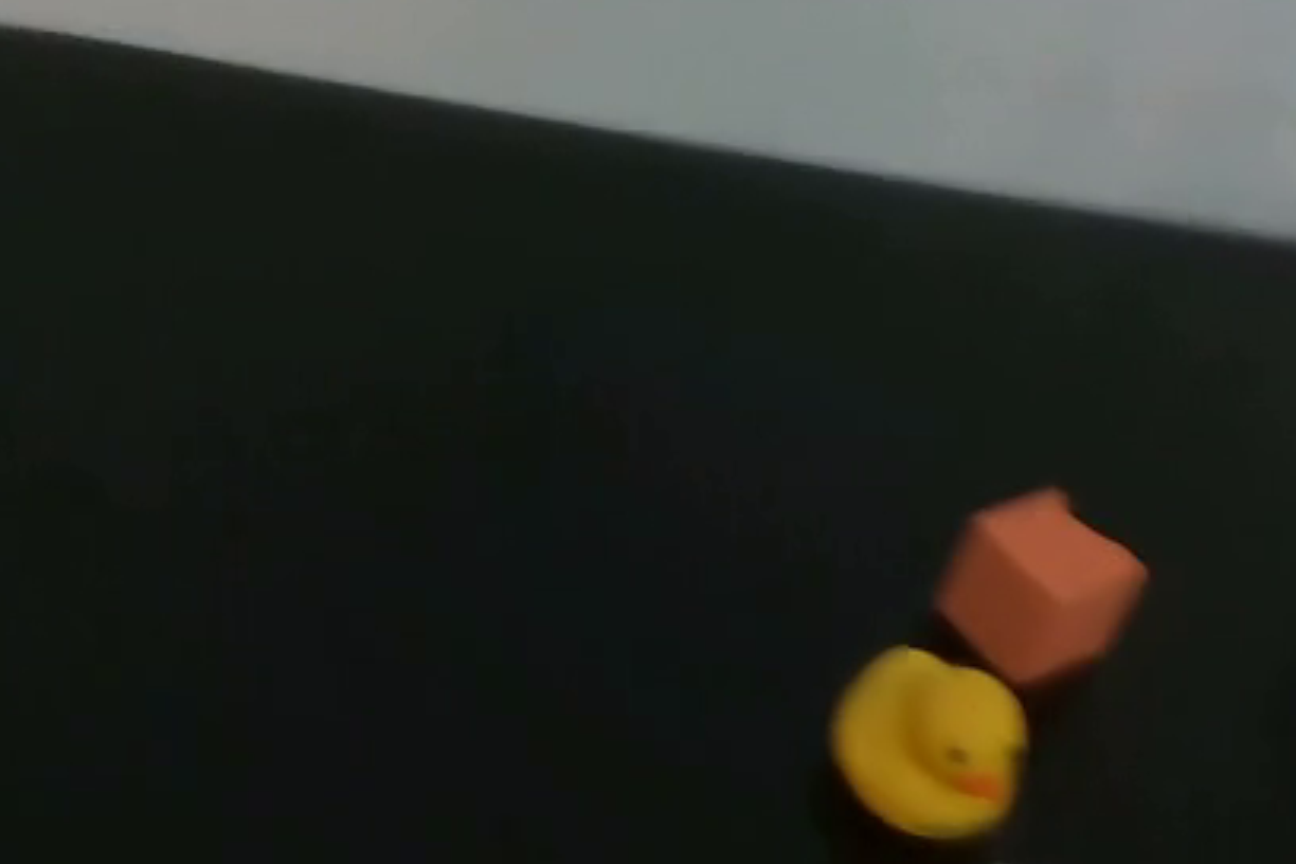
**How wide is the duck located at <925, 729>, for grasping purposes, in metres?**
I'd put it at 0.054m.

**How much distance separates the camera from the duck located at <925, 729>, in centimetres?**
That's 51.4cm.

